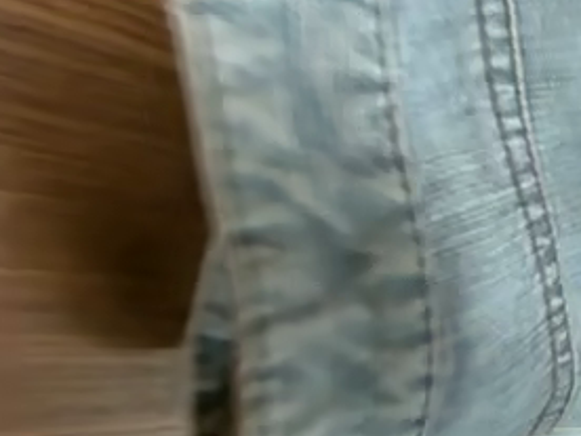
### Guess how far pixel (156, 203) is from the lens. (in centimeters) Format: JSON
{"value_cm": 15.2}

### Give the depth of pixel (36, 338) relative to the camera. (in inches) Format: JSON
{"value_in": 5.7}

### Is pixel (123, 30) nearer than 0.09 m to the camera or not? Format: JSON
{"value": false}

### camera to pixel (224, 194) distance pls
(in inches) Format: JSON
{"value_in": 5.1}

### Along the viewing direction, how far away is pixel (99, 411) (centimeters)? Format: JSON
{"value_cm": 15.5}

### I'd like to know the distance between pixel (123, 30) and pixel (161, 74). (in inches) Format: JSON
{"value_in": 0.4}

